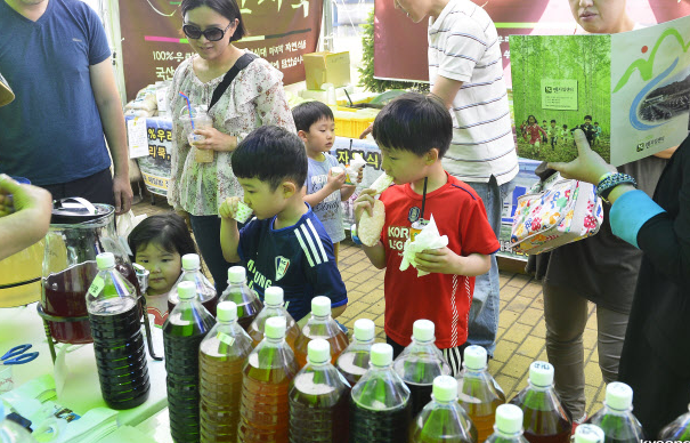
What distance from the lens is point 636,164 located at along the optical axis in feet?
6.59

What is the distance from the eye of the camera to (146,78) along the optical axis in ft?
21.2

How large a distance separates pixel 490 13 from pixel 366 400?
5559 millimetres

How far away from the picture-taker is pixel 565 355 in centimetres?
239

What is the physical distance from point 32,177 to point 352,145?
276 cm

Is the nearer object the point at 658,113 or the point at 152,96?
the point at 658,113

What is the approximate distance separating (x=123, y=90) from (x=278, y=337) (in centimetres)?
592

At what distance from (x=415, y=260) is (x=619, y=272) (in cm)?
74

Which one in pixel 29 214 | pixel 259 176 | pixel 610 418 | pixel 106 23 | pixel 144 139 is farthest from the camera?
pixel 106 23

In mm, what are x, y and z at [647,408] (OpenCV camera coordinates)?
(732, 451, 1429)

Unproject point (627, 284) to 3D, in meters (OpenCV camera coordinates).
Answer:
(1.00, 0.22, 2.08)

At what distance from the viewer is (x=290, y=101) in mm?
6195

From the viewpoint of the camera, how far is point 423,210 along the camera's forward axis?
7.09ft

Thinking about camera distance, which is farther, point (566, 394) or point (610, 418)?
point (566, 394)

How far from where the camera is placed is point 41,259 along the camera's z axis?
1964mm

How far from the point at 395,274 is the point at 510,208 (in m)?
2.28

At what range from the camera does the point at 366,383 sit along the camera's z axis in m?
1.03

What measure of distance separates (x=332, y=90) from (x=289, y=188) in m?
4.38

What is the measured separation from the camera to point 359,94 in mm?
7048

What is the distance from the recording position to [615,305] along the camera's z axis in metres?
2.10

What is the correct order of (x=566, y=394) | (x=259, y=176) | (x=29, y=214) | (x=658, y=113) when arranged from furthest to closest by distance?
(x=566, y=394) > (x=259, y=176) > (x=658, y=113) > (x=29, y=214)

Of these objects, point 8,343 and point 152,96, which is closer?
point 8,343

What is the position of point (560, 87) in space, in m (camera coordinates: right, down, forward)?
(0.57, -0.36, 1.56)
